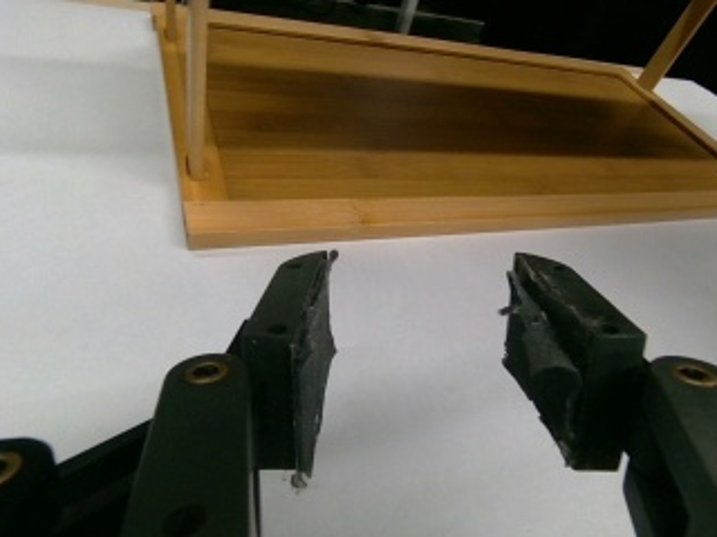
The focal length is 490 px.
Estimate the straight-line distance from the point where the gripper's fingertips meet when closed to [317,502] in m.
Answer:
0.082

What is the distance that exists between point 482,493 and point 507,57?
1.327 feet

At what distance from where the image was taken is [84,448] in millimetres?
146

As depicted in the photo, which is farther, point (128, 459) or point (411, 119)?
point (411, 119)

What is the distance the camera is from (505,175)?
302 millimetres

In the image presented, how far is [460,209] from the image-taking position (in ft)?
0.849

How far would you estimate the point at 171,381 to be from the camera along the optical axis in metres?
0.069

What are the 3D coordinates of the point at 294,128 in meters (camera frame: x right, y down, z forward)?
(-0.036, -0.080, 0.280)

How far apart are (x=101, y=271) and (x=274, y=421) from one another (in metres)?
0.143

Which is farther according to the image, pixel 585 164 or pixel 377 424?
pixel 585 164

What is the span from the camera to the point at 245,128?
26.8cm

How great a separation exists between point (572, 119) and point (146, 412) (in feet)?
1.234

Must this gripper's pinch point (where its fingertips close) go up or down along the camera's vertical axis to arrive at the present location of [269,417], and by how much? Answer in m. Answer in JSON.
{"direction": "down", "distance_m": 0.017}

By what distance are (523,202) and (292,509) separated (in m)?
0.207

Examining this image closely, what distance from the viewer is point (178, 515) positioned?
0.050m

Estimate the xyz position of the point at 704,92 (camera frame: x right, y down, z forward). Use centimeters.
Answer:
(41.9, -21.3, 56.4)

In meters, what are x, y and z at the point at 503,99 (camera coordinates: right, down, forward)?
(0.116, -0.135, 0.382)

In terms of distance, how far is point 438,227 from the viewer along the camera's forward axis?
0.820ft

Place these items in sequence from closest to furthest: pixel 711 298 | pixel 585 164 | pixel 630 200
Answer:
pixel 711 298 → pixel 630 200 → pixel 585 164

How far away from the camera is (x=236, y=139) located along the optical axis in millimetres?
258

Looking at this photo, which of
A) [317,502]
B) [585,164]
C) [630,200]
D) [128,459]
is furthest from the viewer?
[585,164]

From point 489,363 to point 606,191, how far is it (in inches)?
7.39

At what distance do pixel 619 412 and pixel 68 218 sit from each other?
8.27 inches

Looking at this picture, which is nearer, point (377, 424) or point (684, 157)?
point (377, 424)

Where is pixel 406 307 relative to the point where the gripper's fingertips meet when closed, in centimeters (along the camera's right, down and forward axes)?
(0.6, 1.1, 10.2)

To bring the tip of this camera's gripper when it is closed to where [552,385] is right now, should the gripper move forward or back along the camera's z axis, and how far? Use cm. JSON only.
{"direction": "back", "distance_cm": 3.1}

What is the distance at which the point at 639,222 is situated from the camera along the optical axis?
31.4cm
